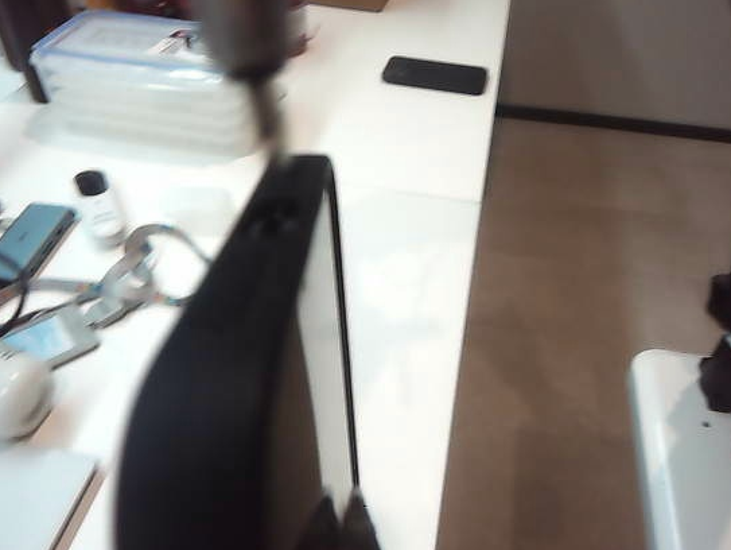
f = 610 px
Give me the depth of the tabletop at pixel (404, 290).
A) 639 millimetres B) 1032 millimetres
A

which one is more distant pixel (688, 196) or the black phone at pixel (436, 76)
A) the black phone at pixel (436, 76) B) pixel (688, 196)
B

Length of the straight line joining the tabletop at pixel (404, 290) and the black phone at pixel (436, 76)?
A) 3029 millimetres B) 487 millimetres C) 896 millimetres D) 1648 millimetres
B

